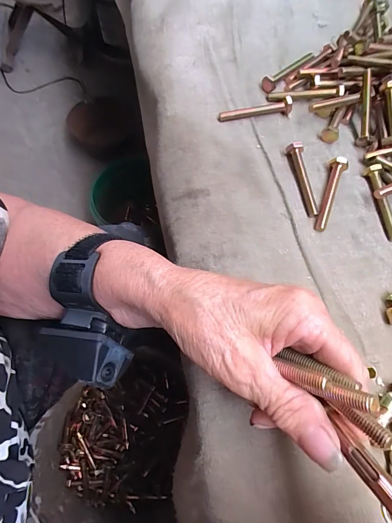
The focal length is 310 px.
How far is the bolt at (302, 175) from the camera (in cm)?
25.4
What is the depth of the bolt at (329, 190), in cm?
24.9
